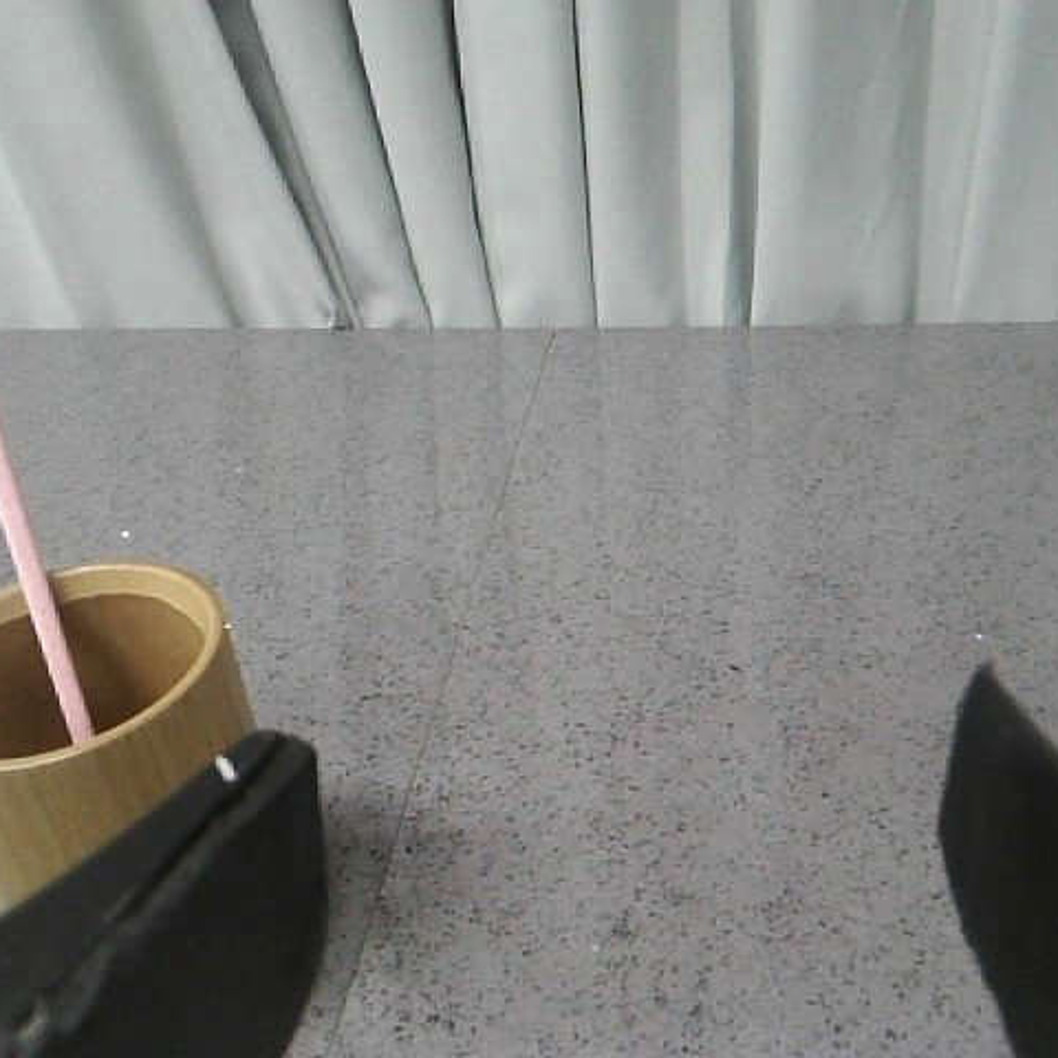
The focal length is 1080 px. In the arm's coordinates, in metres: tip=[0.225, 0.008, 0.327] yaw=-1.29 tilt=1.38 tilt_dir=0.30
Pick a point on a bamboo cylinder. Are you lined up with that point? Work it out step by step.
Bamboo cylinder: at (25, 803)
Going straight down, the gripper lands: below the picture
Offset right in the picture ~ -0.149 m
Offset up in the picture ~ 0.101 m
Picture right, in the arm's axes = (cos(yaw), sin(yaw)) = (cos(-1.29), sin(-1.29)) = (0.277, -0.961)
Picture up, in the arm's axes = (-sin(yaw), cos(yaw)) = (0.961, 0.277)
Move = offset right * picture right + offset up * picture up = -0.149 * (0.277, -0.961) + 0.101 * (0.961, 0.277) = (0.056, 0.171) m
Target = tip + move = (0.225, 0.008) + (0.056, 0.171) = (0.281, 0.179) m
Length of the move = sqrt(0.056**2 + 0.171**2) = 0.180 m
Lined up (within 0.02 m)? 0.180 >= 0.02, so no
